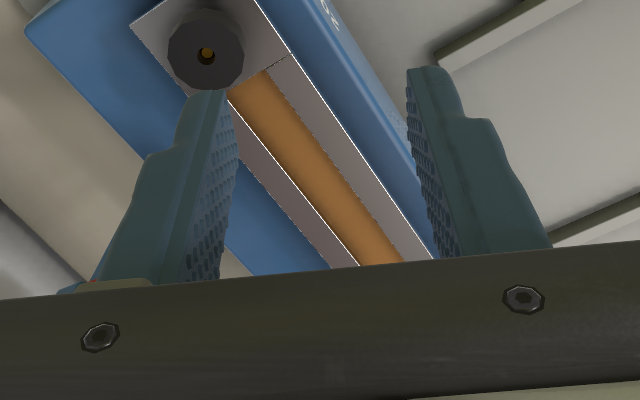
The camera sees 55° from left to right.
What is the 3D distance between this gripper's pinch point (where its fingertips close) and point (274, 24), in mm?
86

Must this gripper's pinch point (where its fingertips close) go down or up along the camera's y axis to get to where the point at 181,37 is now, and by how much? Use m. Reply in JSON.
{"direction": "up", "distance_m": 0.034}

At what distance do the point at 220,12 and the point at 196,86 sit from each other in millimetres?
28

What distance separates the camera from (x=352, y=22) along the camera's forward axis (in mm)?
307

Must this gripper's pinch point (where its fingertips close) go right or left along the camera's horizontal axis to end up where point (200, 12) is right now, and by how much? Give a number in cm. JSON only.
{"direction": "left", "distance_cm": 4.2}

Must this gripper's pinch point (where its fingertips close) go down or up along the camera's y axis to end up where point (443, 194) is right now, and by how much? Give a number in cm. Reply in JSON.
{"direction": "down", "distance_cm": 2.2}

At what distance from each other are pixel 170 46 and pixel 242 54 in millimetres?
26

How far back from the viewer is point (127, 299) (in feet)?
0.258

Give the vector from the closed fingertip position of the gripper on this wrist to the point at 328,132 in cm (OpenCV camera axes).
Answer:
(0.4, -0.5, 9.7)

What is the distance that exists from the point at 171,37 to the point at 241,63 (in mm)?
26

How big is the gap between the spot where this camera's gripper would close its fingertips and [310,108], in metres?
0.092

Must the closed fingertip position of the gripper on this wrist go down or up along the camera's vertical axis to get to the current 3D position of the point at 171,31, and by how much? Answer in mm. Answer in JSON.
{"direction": "up", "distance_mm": 41}

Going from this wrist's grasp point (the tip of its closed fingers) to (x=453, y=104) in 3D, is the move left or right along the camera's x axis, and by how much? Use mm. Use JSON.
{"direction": "right", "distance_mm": 30}

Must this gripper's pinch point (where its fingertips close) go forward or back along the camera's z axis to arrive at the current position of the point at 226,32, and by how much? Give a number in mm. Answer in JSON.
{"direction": "forward", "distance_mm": 54}

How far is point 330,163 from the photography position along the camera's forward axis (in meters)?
0.274

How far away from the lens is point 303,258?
1.082 ft

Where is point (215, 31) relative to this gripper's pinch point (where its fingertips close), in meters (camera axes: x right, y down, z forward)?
(-0.037, -0.036, 0.054)

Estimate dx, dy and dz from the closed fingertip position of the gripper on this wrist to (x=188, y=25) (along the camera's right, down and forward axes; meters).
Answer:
(-0.046, -0.038, 0.052)

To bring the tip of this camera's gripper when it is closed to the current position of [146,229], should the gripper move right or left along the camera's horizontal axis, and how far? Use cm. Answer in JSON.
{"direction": "left", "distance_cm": 3.1}

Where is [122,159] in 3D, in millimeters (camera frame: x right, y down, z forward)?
(-116, -24, 360)
